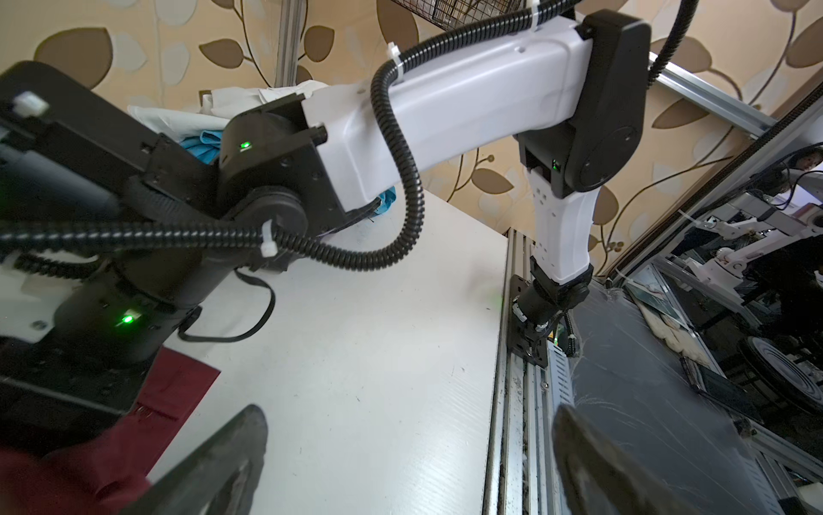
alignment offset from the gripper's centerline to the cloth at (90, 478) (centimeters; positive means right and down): [-22.1, 13.0]
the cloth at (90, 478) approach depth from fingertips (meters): 0.055
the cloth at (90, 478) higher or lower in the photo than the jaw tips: lower
